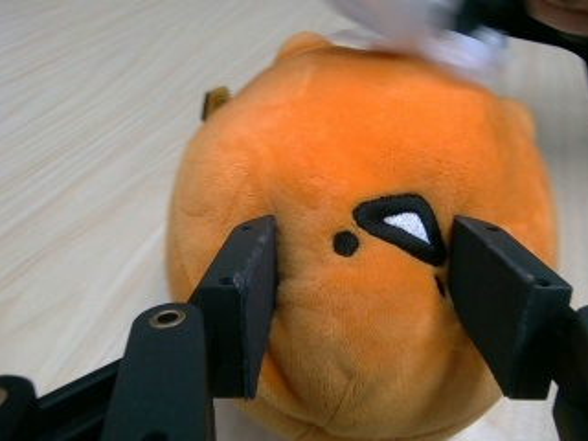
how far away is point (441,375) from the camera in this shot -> 8.6 cm
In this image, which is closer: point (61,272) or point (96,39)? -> Point (61,272)
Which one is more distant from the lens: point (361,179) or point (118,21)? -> Point (118,21)
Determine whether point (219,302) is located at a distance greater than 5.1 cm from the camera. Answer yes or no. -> Yes
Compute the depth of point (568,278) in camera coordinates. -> 18.3 cm
